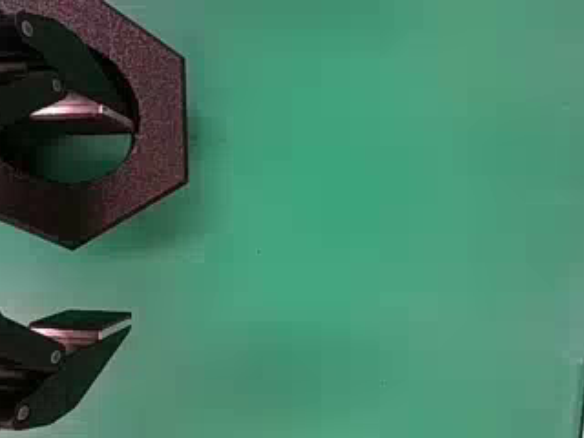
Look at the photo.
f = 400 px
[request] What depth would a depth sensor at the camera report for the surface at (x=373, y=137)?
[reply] Roughly 266 mm.
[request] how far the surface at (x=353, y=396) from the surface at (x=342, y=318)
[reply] Roughly 60 mm.
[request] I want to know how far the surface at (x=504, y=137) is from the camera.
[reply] Roughly 322 mm.
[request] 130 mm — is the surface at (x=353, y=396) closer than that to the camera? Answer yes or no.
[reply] No.
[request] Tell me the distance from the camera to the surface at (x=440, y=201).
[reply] Roughly 297 mm.
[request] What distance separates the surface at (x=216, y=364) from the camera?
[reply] Roughly 230 mm.
